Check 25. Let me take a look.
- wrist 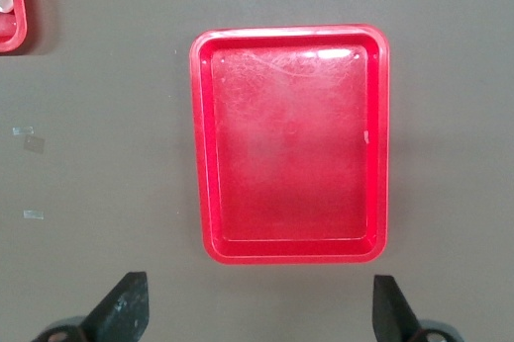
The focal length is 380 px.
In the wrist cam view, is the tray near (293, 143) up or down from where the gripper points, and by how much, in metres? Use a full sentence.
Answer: In the gripper frame, the vertical correction needed to align with the tray near (293, 143) is 0.014 m up.
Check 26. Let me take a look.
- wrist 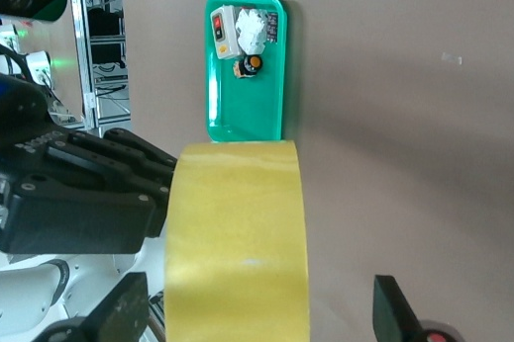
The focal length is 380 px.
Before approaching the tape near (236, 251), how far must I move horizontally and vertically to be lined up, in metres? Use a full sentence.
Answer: In its own frame, the gripper should go toward the tape near (236, 251) by 0.010 m left and 0.019 m up.
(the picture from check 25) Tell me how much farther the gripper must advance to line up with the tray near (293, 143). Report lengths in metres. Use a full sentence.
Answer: The along-axis distance from the fingertips to the tray near (293, 143) works out to 0.397 m.
